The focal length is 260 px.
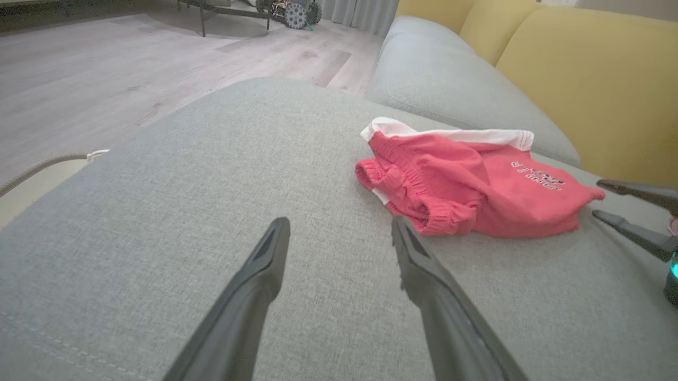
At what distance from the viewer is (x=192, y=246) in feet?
0.603

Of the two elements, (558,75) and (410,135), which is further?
(558,75)

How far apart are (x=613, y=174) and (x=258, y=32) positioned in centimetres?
230.0

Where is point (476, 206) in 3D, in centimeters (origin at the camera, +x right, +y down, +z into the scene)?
(11.1, 0.3, 20.7)

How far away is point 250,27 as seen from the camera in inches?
81.53

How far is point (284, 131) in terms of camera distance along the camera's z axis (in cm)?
30.6

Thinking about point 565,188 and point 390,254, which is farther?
point 565,188

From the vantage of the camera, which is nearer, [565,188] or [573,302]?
[573,302]

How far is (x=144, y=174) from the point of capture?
0.226 m

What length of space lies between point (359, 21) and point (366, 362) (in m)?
3.771

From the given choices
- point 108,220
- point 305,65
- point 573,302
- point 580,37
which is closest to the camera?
point 108,220

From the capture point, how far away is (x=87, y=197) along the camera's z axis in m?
0.202

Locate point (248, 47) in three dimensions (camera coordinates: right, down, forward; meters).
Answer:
(-0.596, -1.022, 1.678)

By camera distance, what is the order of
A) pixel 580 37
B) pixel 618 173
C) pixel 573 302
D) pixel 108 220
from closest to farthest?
pixel 108 220 < pixel 573 302 < pixel 618 173 < pixel 580 37

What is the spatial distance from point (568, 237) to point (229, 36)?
7.040 feet

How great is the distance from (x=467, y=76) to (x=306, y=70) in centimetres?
108.7

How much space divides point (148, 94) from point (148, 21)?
111.4 centimetres

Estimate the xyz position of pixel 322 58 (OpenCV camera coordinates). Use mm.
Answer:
(-120, -1043, 1859)

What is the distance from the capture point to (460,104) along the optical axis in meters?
0.623

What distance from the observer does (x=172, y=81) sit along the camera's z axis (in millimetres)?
1107

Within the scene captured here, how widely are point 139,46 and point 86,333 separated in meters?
1.718

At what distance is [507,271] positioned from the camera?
0.218 meters

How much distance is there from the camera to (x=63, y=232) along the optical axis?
179 millimetres
